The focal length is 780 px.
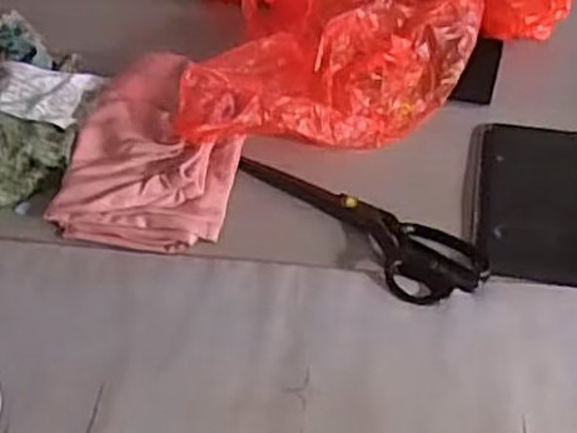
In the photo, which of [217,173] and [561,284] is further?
[217,173]

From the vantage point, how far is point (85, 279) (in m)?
0.718

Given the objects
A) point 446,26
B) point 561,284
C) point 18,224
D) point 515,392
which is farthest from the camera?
point 446,26

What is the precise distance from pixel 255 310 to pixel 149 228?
6.02 inches

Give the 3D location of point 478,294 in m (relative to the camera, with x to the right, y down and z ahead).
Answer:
(0.168, 0.069, 0.699)

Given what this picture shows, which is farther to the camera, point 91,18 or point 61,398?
point 91,18

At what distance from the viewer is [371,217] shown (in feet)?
2.558

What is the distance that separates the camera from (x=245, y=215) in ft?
2.592

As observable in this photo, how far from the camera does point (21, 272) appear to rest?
2.383 feet

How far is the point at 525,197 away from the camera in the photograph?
815 millimetres

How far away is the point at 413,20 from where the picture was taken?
2.926 feet

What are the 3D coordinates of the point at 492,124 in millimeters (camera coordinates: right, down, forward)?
(229, -103, 890)

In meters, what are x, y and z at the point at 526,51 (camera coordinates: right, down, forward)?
(0.296, -0.205, 0.991)

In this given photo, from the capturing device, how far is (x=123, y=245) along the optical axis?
0.766m

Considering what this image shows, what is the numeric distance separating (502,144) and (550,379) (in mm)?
317

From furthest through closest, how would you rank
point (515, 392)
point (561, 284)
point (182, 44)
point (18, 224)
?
point (182, 44) → point (18, 224) → point (561, 284) → point (515, 392)

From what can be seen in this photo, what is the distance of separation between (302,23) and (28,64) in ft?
1.105

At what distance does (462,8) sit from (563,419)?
498 millimetres

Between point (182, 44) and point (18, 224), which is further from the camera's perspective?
point (182, 44)

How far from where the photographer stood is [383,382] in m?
0.635

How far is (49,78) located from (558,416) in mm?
652

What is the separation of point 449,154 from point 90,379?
0.445 meters

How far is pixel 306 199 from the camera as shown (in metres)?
0.805
